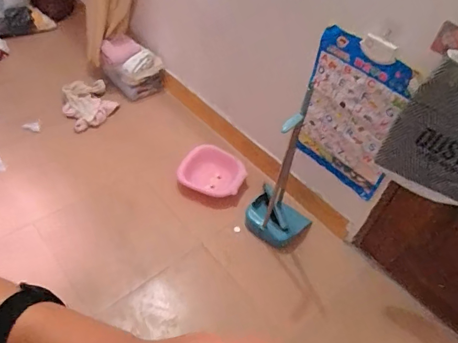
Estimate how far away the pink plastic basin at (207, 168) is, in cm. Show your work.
Opposite edges: (183, 158), (240, 187)
Physical size ≈ 29.7 cm
Size in the image = √((240 - 183)² + (187 - 158)²) = 64 px
Focal length ≈ 410 px
Distance = focal length × physical size / size in the image = 410 × 29.7 / 64 = 190.3 cm
